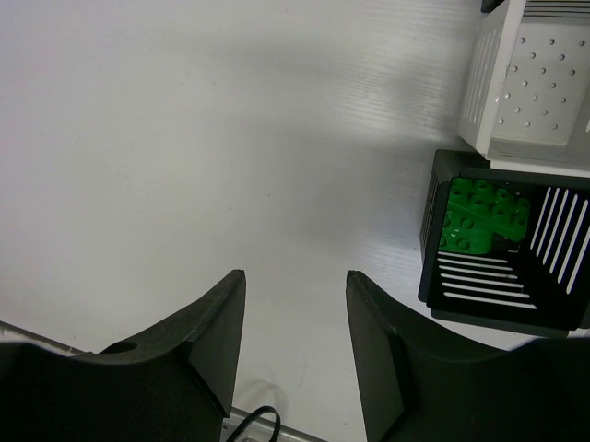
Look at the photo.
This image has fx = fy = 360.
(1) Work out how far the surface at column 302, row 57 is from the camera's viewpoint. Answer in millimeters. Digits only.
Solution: 277
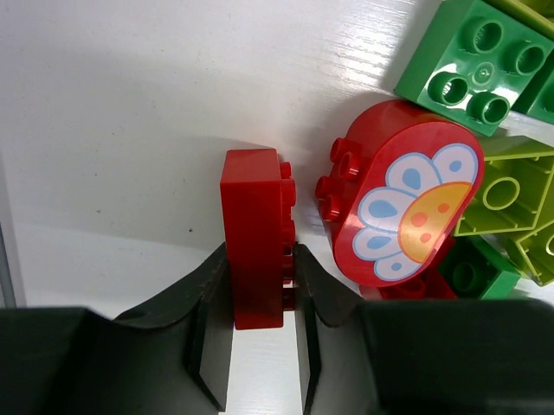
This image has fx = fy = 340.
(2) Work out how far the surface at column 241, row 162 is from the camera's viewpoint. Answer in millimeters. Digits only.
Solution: 119
